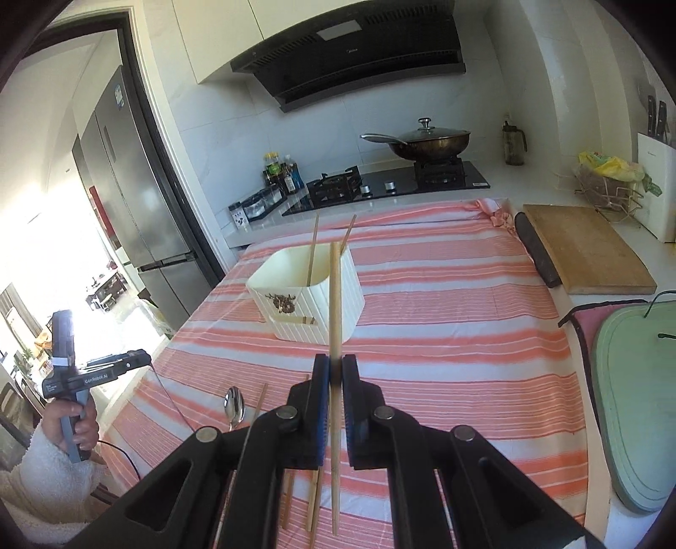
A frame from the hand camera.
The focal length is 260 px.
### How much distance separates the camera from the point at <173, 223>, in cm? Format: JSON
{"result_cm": 96.1}

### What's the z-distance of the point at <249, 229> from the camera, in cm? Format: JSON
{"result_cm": 96.3}

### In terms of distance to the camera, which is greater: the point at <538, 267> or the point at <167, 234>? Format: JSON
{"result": "point at <167, 234>"}

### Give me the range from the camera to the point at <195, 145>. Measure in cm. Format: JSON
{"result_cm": 81.2}

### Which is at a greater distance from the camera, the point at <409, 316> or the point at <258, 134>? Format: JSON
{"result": "point at <258, 134>"}

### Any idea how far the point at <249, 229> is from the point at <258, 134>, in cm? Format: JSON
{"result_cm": 63.2}

